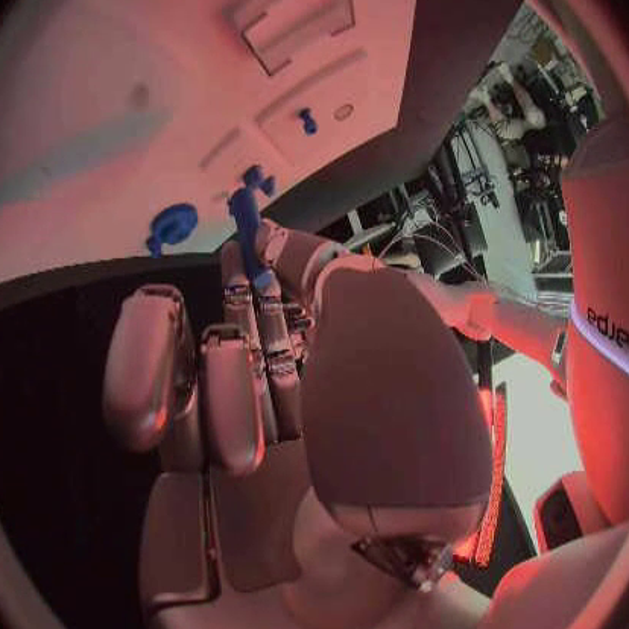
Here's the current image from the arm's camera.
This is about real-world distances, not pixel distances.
[request] Determine the distance from the spot at [318, 142] to the spot at [486, 328].
[reply] About 46.8 cm.
[request] Is the distance from the camera to the spot at [154, 202] smaller than the distance from the camera to the spot at [224, 233]? Return a boolean.
[reply] True
[request] What's the camera's distance to the spot at [318, 142]?
[reply] About 22.8 cm.
[request] I'm wondering how far the spot at [224, 233] is from the spot at [154, 202].
[reply] About 17.7 cm.
[request] What's the 3D distance the spot at [464, 199] to the spot at [464, 225]?
[reply] About 6.9 cm.
[request] Is it the spot at [219, 183] or the spot at [464, 225] that's closer to the camera?
[reply] The spot at [219, 183].
[request] Is the spot at [464, 199] more than 94 cm from where the picture was taken? Return a boolean.
[reply] False
